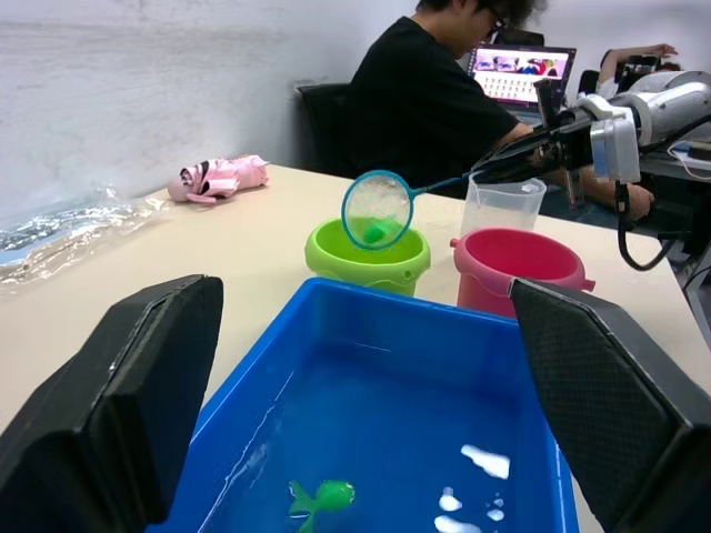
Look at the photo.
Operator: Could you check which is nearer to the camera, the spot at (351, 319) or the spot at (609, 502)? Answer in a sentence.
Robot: It's the spot at (609, 502).
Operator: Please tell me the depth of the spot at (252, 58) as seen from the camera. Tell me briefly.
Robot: About 102.3 cm from the camera.
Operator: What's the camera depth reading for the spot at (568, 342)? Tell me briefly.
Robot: About 7.7 cm.
